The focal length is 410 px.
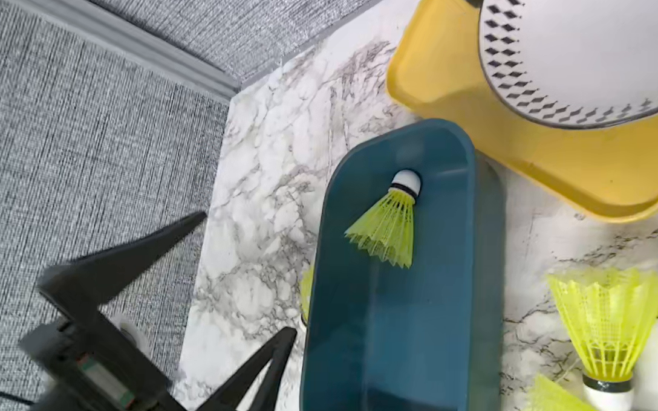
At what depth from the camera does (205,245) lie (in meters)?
0.77

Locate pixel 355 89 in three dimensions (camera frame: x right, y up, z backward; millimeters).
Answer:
(38, 133, -518)

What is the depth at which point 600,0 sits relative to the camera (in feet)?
0.89

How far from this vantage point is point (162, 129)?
83.7cm

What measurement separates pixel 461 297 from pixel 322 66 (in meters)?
0.40

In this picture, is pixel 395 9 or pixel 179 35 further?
pixel 179 35

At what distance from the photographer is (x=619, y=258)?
0.736 feet

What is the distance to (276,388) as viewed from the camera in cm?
27.6

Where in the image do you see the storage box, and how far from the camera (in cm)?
(386, 379), 35.1 cm

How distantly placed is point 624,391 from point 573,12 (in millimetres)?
252

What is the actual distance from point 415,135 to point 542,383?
197 millimetres

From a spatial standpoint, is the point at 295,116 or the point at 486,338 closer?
the point at 486,338

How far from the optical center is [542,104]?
0.27 meters

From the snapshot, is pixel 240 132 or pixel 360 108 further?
pixel 240 132

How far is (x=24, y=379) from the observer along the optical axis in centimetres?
68.8

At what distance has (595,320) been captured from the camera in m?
0.19

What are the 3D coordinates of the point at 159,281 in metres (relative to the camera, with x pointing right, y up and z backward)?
(-0.290, -0.130, -0.800)

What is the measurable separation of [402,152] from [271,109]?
0.39 m
